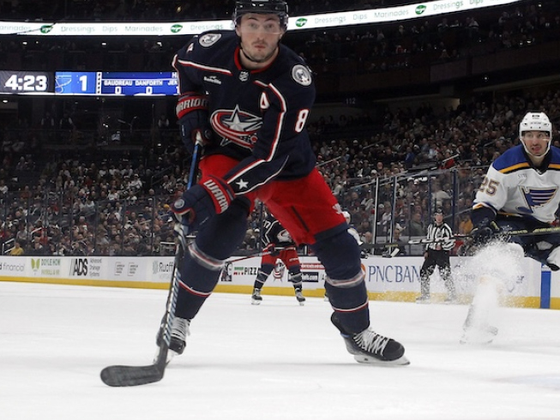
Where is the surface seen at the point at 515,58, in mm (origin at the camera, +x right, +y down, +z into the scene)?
(6226, -3996, 25597)

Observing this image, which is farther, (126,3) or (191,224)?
(126,3)

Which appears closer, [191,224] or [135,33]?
[191,224]

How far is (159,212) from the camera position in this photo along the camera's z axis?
18249 millimetres

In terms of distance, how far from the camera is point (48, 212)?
872 inches

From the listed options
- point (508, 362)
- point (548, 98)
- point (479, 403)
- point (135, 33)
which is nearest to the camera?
point (479, 403)

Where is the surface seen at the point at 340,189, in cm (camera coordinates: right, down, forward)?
(98, -33, 1581)

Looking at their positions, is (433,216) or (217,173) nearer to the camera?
(217,173)

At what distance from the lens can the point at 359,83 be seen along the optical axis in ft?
99.1

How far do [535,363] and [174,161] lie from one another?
26284mm

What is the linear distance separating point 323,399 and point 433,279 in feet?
37.4

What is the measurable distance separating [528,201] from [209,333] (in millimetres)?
2338

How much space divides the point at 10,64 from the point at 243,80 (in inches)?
1225

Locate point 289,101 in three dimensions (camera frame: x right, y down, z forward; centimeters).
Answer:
(4, -44, 397)

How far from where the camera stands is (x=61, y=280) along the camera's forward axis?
71.5 ft

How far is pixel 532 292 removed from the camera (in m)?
13.1

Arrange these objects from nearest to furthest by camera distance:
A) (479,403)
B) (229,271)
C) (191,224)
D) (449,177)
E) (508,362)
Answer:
(479,403) → (191,224) → (508,362) → (449,177) → (229,271)

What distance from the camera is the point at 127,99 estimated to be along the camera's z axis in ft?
115

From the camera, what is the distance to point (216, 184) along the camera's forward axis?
149 inches

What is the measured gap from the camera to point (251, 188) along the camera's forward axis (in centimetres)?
392

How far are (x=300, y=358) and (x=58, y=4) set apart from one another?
102 feet

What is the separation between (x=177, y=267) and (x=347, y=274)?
82 centimetres

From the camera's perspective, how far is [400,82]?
29111 millimetres
